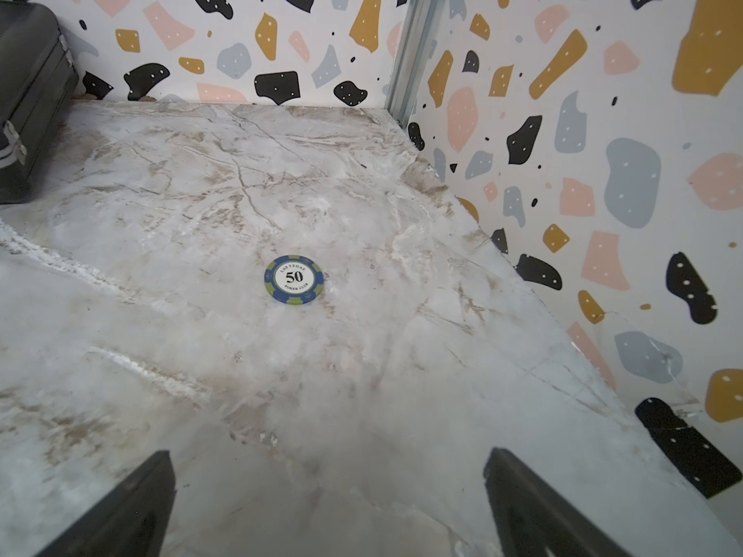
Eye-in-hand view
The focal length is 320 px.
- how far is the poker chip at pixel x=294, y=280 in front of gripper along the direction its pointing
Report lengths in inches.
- approximately 5.3 in
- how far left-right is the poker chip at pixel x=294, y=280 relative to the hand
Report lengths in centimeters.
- left by 2.8 cm
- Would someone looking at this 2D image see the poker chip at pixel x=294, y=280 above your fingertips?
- yes
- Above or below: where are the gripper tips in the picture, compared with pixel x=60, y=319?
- below
